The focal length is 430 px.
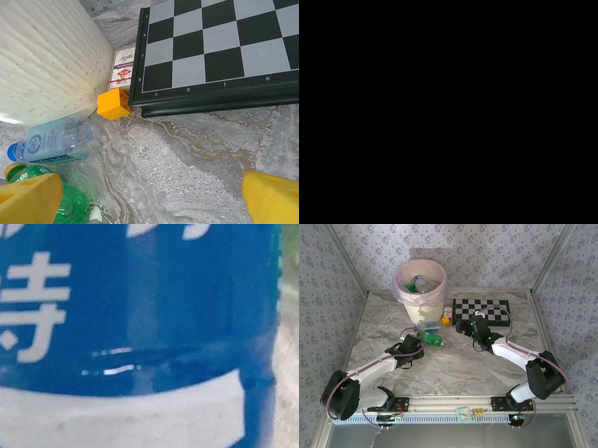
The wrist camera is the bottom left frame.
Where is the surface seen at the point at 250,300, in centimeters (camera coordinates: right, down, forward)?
(1.5, -0.5, 6.7)

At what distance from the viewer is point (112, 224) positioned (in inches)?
2.07

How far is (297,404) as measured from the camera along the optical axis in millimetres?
153

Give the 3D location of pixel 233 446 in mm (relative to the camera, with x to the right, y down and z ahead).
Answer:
(12, 16, 64)

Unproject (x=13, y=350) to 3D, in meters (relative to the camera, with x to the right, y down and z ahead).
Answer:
(-0.017, 0.002, 0.052)

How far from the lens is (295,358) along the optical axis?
0.15 metres

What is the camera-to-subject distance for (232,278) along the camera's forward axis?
6.3 centimetres

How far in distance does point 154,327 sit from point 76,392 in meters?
0.01

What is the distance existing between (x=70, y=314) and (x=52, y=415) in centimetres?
1.3

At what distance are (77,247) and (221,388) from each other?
28 mm

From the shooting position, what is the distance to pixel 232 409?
6.4cm

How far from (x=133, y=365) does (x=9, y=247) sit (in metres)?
0.02

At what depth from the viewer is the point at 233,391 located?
0.06 m

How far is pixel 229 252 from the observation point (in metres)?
0.06

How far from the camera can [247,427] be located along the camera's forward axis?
6.6cm

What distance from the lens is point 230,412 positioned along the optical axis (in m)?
0.06

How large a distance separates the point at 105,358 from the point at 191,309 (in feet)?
0.04

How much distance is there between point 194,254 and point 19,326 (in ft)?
0.08
